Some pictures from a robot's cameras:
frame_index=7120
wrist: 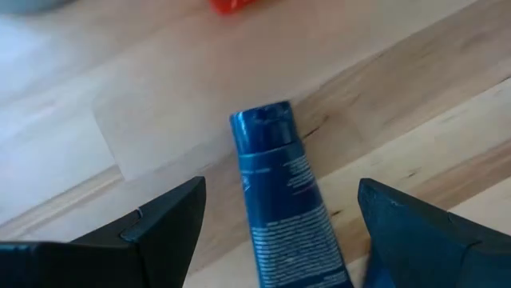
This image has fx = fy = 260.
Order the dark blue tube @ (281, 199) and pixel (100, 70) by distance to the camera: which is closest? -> The dark blue tube @ (281, 199).
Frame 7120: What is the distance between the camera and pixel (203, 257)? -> Approx. 13.2 centimeters.
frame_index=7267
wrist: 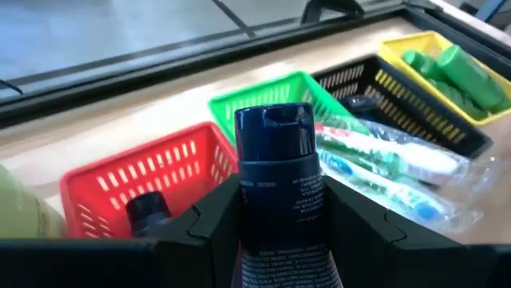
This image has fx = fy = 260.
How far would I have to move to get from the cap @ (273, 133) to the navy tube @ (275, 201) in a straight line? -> Approx. 2.2 centimeters.
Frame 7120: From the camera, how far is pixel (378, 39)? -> Approx. 14.0 centimeters.
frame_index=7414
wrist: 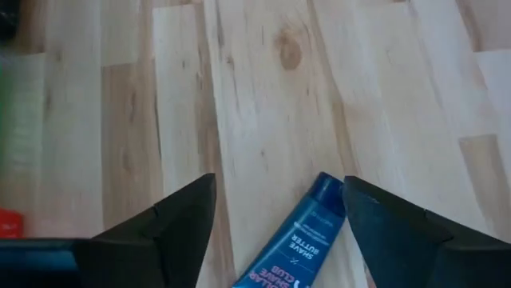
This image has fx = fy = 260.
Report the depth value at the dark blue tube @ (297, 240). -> Approx. 16.3 centimeters.
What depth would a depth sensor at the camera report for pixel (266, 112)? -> Approx. 20.2 centimeters.
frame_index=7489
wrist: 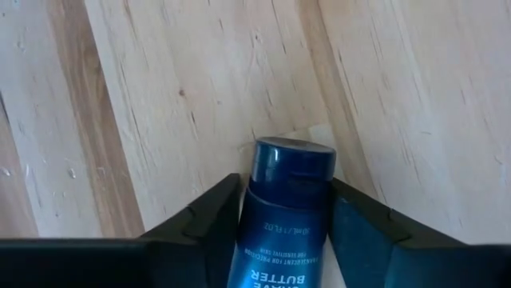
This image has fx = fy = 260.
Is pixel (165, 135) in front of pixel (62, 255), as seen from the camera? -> No.
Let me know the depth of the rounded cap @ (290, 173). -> Approx. 8.7 centimeters.
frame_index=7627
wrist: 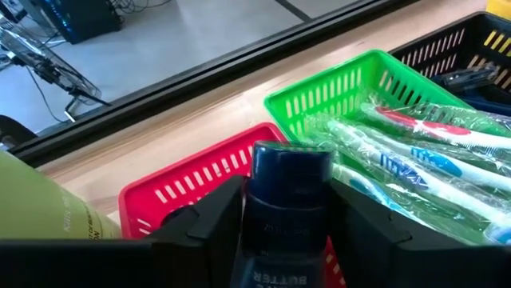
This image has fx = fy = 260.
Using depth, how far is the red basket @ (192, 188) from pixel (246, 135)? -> Approx. 5.4 centimeters.
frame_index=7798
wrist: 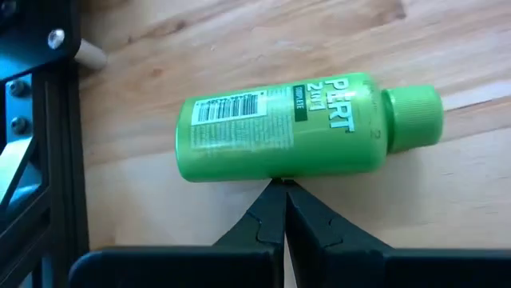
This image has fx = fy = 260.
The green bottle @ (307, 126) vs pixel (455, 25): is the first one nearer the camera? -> Yes.
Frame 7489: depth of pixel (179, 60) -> Approx. 10.4 centimeters.
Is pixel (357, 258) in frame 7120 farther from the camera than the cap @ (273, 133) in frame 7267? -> Yes.
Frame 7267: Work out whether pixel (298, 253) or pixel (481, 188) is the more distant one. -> Pixel (481, 188).
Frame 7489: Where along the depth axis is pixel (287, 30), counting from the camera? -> Approx. 10.5 centimeters.
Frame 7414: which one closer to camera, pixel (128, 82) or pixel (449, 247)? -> Pixel (449, 247).
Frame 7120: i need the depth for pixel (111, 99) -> Approx. 13.5 centimeters.
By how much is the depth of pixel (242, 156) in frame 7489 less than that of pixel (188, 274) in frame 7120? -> 2.7 centimeters.
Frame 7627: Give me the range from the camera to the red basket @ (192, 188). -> Approx. 18.4 centimeters.
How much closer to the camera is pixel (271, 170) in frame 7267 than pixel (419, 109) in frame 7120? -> 5.4 centimeters.
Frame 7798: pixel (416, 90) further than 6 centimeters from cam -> Yes.
